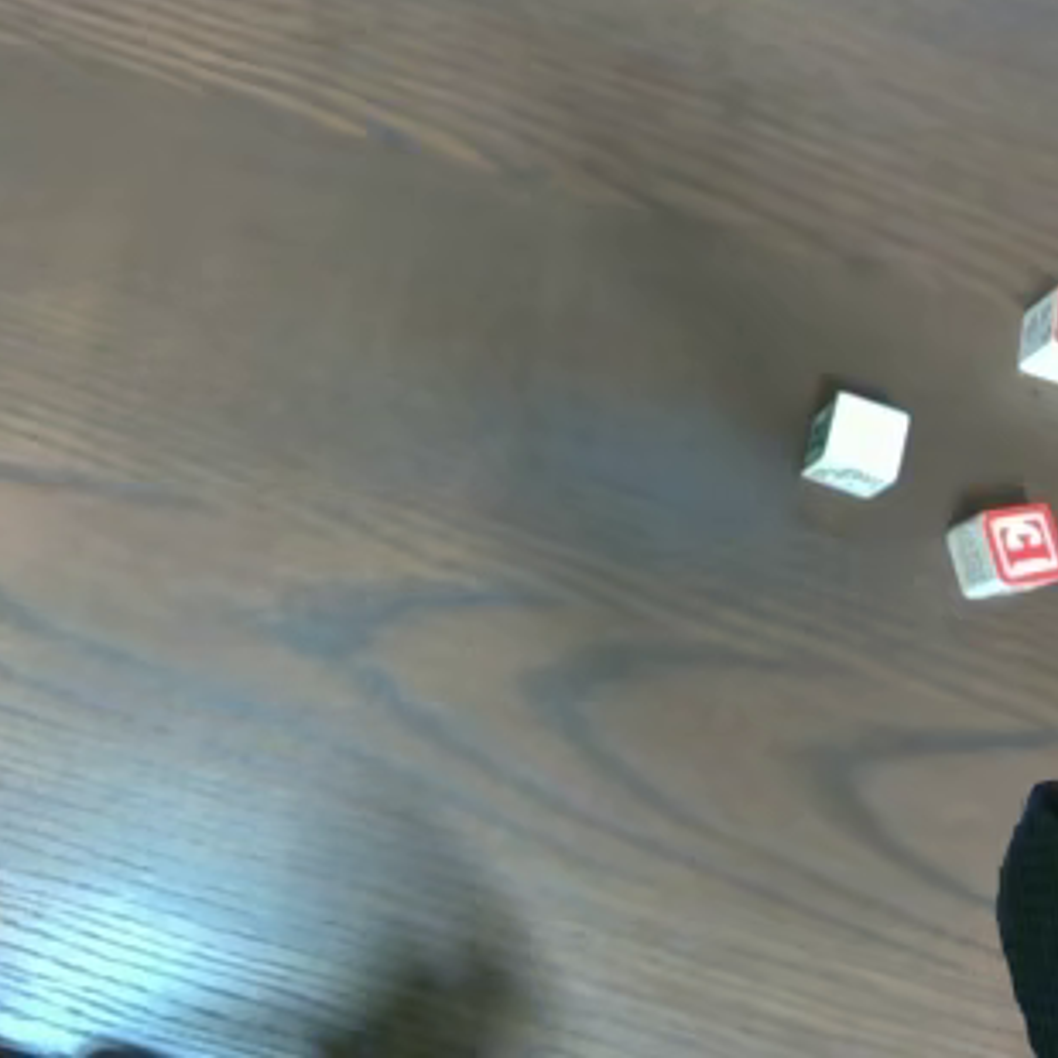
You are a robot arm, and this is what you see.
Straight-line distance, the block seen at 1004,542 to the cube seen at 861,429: 7 centimetres.
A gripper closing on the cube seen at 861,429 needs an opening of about 4 centimetres.
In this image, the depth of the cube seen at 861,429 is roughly 44 centimetres.
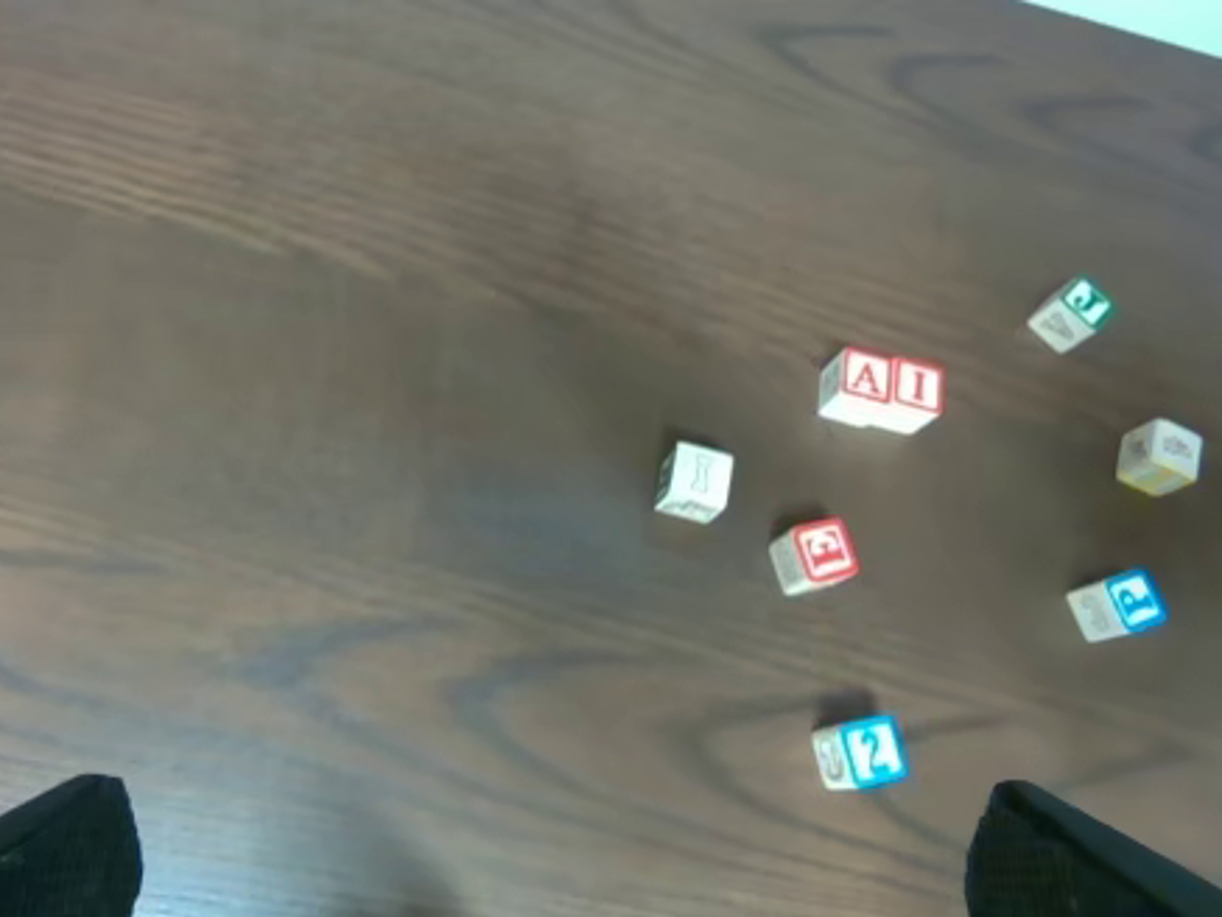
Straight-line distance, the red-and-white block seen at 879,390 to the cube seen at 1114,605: 17 centimetres.
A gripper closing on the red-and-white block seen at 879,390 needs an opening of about 4 centimetres.
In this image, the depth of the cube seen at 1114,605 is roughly 48 centimetres.
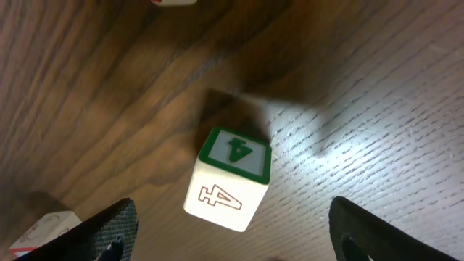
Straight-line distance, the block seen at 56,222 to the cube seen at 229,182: 15 centimetres.
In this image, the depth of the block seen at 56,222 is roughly 17 centimetres.
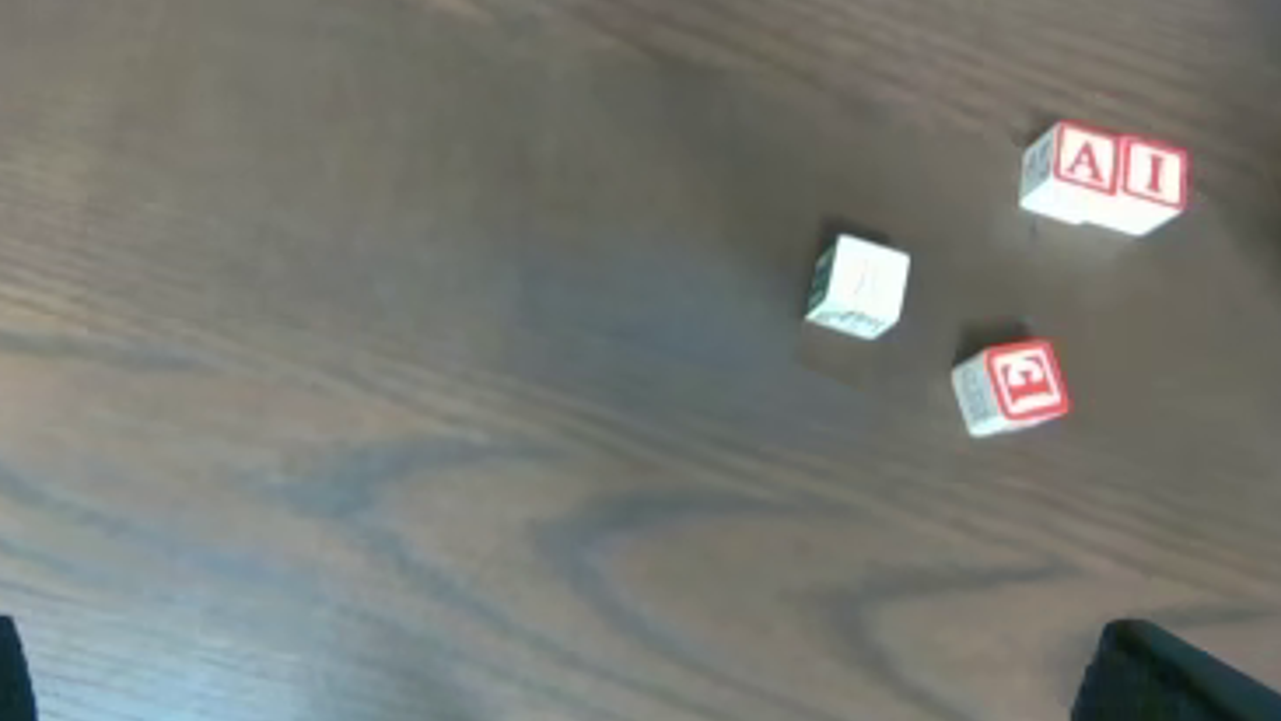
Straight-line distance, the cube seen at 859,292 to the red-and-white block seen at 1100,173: 13 centimetres.
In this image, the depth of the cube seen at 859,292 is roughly 45 centimetres.
